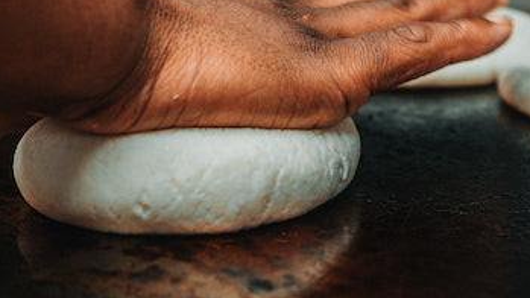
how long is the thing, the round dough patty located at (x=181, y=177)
It comes to about 12 centimeters.
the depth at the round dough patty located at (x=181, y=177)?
46 centimeters.
